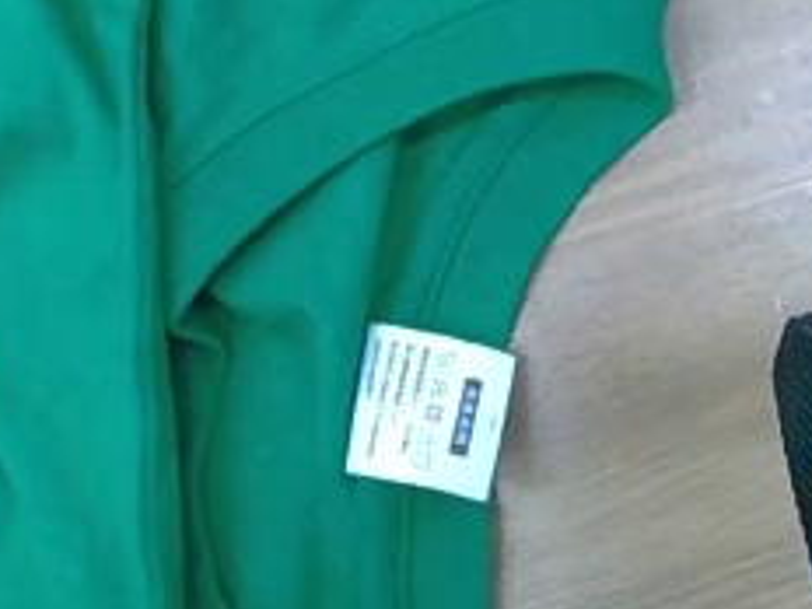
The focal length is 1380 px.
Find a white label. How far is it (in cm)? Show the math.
Pixel: (435, 390)
Opposite edges: (414, 483), (446, 336)
Apparent span = √((446 − 414)² + (483 − 336)²) = 150 px
True span ≈ 3.0 cm
Distance from the camera = focal length × true span ÷ apparent span = 1380 × 3.0 ÷ 150 = 27.6 cm
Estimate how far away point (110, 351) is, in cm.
28.3
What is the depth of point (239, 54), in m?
0.287
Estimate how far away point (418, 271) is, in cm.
28.3
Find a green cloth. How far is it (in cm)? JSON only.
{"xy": [155, 1], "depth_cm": 29.1}
